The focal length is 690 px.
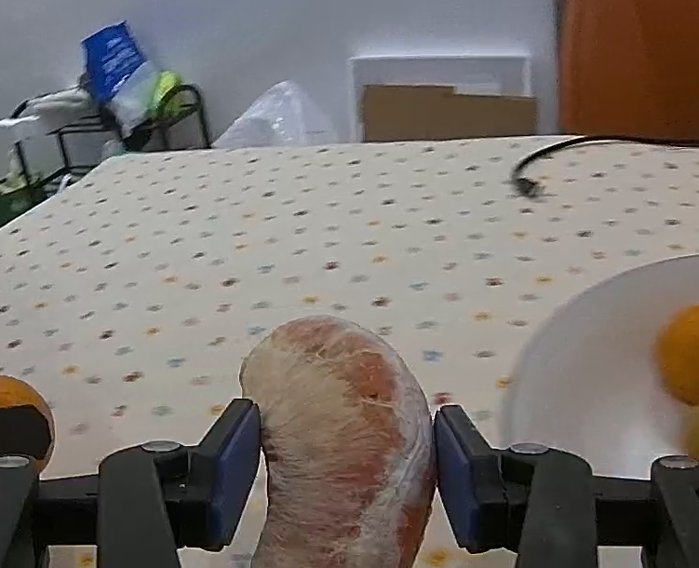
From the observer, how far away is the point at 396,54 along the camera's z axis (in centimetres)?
171.1

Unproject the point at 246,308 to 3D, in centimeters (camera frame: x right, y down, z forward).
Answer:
(-5.3, 1.3, 35.6)

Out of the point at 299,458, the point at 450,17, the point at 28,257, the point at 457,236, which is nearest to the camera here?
the point at 299,458

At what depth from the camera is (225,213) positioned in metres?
0.465

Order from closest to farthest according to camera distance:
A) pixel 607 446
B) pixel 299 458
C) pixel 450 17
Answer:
pixel 299 458 < pixel 607 446 < pixel 450 17

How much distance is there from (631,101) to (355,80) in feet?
4.292

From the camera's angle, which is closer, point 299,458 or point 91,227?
point 299,458

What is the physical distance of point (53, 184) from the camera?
2213mm

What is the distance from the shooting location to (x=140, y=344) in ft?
1.109

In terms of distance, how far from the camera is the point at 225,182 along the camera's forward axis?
52.0 centimetres

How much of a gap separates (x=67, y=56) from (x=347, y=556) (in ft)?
7.430

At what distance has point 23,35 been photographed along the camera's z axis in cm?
204.6

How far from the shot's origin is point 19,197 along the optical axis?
6.884 feet

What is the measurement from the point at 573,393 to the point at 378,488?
0.431 feet

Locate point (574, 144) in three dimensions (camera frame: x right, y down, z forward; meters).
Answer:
(0.168, -0.102, 0.491)

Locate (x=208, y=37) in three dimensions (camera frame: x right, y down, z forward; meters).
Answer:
(-0.399, -0.693, 1.853)

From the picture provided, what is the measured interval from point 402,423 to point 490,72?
164.1 centimetres

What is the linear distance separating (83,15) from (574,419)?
2.132 m

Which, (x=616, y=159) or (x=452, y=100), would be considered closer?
(x=616, y=159)

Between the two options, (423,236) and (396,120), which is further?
(396,120)

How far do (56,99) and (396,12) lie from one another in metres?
1.039

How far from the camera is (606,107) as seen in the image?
52.2cm

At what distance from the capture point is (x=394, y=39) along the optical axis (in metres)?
1.696
